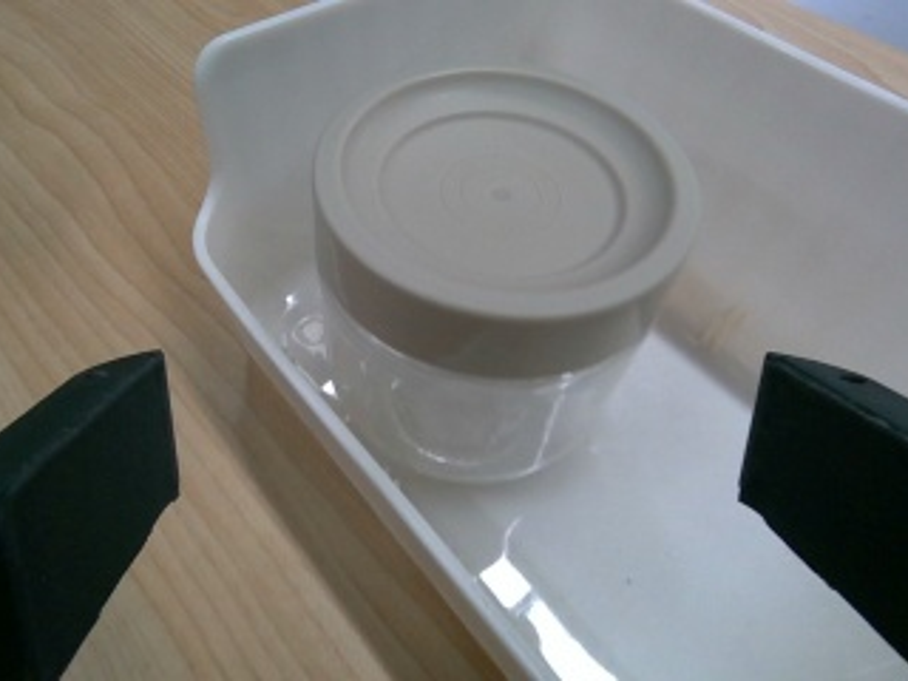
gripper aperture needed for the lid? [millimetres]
It's about 72 millimetres across.

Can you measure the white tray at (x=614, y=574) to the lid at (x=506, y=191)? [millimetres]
My estimate is 107 millimetres.

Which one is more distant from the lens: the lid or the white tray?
The white tray, I'd say.

